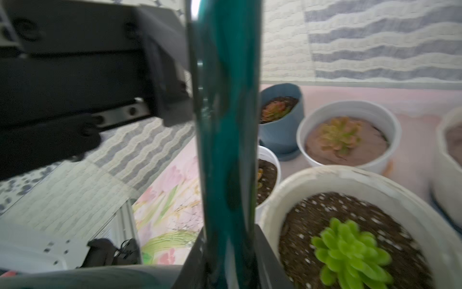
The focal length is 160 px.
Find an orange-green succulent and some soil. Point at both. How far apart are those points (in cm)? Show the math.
Orange-green succulent: pixel (339, 139), depth ≈ 25.4 cm
Soil: pixel (308, 217), depth ≈ 21.4 cm
Difference across the image ≈ 11.9 cm
Depth difference = 25.4 - 21.4 = 4.0 cm
Straight-line distance = sqrt(difference across the image^2 + depth difference^2) = sqrt(11.9^2 + 4.0^2) = 12.6 cm
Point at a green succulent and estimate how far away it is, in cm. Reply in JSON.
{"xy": [349, 252], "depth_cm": 15.9}
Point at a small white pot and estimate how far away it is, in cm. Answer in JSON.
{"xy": [366, 110], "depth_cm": 26.2}
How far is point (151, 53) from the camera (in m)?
0.10
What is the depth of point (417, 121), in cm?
31.9
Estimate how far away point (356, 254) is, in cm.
15.5
